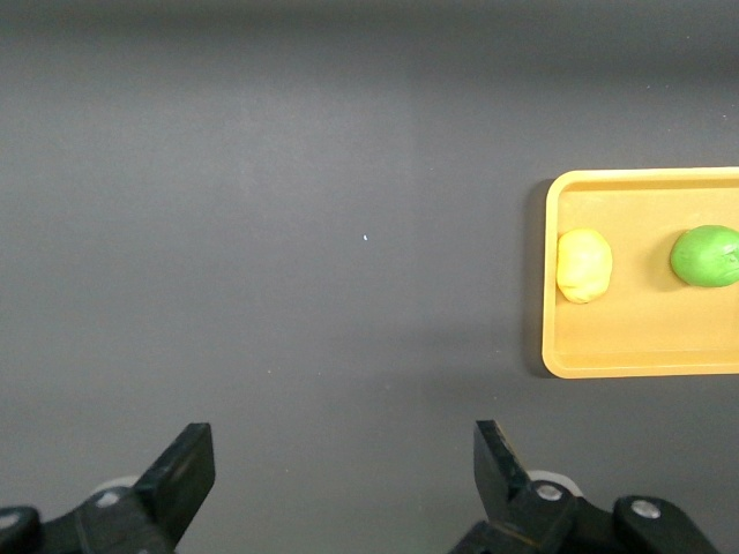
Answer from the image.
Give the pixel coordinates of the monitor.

Monitor not found.

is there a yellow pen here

No.

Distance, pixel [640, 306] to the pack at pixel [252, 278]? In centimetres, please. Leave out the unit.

Not visible.

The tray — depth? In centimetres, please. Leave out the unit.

59.0

